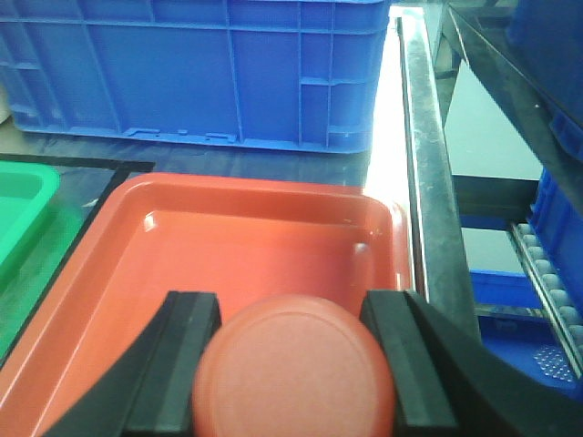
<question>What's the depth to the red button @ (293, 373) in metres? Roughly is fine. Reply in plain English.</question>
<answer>Estimated at 0.08 meters.</answer>
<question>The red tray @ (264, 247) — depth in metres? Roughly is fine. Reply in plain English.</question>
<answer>Around 0.40 meters.</answer>
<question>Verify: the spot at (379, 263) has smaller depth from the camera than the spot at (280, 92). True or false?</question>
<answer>true</answer>
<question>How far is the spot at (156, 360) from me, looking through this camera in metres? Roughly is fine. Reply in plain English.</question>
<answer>It's about 0.09 meters away.</answer>
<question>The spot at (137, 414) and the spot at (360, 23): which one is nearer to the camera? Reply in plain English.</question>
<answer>That would be the spot at (137, 414).</answer>
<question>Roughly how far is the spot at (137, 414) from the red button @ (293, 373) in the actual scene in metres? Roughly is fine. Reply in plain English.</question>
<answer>roughly 0.03 meters</answer>
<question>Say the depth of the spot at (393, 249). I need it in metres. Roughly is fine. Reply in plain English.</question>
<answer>About 0.35 meters.</answer>
